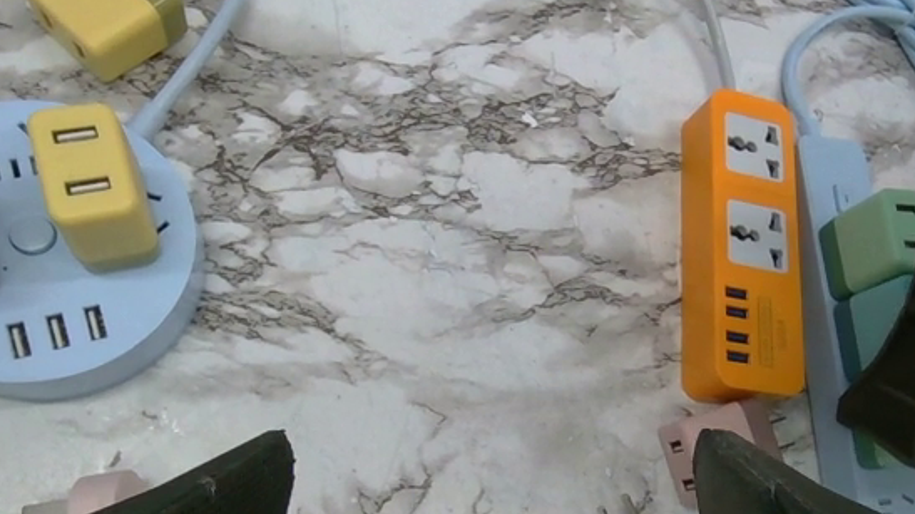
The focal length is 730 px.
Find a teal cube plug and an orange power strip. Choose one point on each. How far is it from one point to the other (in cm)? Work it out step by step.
Teal cube plug: at (879, 230), depth ≈ 33.0 cm
Orange power strip: at (741, 305), depth ≈ 34.1 cm
Offset across the image ≈ 6.9 cm
Depth offset = 34.1 − 33.0 = 1.1 cm
Total distance = √(offset across the image² + depth offset²) = √(6.9² + 1.1²) = 7.0 cm
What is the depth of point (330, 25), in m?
0.34
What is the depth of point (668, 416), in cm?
34.9
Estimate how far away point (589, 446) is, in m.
0.33
